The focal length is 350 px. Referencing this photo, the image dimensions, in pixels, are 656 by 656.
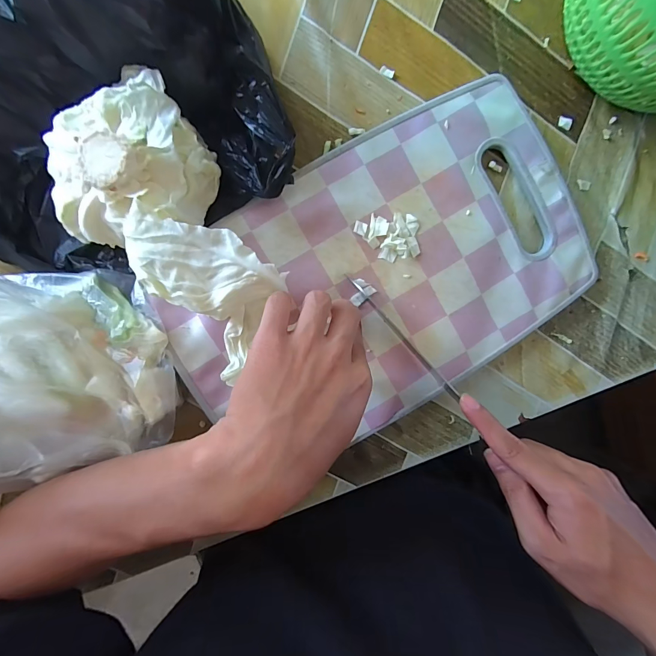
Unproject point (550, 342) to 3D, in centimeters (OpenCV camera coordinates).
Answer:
(21.2, 1.3, 33.0)

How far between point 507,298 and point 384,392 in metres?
0.138

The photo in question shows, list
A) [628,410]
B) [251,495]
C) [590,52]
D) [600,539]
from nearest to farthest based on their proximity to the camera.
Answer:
[251,495], [600,539], [590,52], [628,410]

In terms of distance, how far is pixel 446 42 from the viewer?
296 millimetres

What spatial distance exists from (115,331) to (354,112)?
260 mm

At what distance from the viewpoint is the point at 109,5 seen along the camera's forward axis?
0.199m

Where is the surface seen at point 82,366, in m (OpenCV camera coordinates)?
(-0.174, 0.027, 0.246)

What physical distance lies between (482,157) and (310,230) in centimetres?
16.2

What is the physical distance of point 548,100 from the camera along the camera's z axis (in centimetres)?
31.2

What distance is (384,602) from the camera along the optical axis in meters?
0.223

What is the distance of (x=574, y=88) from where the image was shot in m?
0.313

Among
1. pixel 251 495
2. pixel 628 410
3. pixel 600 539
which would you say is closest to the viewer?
pixel 251 495

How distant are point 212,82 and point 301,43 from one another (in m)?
0.101

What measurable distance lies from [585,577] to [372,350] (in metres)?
0.201

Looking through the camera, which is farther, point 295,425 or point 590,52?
point 590,52

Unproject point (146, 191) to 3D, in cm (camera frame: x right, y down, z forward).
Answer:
(-11.7, -8.7, 22.3)

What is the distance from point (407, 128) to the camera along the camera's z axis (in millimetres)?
288

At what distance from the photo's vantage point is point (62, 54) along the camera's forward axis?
0.230 meters

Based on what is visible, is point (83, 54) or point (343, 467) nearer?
point (83, 54)

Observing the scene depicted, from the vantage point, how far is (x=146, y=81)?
0.225 m

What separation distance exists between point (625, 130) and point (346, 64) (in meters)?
0.262

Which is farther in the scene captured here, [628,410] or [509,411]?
[628,410]

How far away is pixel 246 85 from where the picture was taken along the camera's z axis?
0.233 metres
